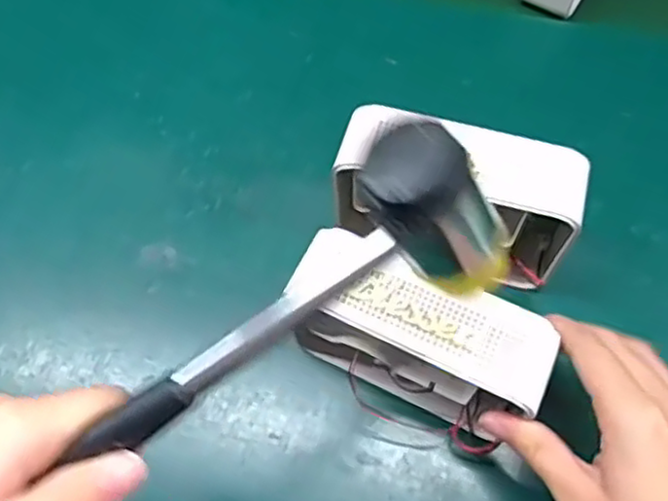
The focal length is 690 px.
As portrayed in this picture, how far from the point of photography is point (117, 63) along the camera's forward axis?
502mm

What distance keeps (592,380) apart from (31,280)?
1.089ft

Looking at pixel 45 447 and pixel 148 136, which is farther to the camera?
pixel 148 136

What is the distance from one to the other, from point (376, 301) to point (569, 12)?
0.313 m

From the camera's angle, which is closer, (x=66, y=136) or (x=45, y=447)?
(x=45, y=447)

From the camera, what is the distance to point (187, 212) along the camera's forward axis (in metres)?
0.447

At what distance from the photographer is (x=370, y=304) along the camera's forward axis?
318 mm

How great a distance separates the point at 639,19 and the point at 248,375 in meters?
0.379

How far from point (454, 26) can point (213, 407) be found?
0.317 meters

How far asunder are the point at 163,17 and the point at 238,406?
1.000ft

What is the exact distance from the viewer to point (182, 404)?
0.246 meters

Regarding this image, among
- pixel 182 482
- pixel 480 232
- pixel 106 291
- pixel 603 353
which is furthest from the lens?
pixel 106 291

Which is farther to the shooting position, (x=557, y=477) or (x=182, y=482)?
(x=182, y=482)

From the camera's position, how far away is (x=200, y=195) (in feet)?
1.482

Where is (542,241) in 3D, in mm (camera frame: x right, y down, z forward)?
(119, -5, 402)

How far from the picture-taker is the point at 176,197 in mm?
452

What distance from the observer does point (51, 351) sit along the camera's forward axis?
1.369 ft

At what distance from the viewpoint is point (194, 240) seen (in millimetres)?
439

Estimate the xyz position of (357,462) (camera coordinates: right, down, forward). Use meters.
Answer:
(0.013, 0.116, 0.387)

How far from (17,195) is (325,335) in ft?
0.800

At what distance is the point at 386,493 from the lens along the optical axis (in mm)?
381

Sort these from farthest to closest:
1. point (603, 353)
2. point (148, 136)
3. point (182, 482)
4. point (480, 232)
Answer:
point (148, 136), point (182, 482), point (603, 353), point (480, 232)

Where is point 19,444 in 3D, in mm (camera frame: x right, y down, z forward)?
(-106, 65, 235)
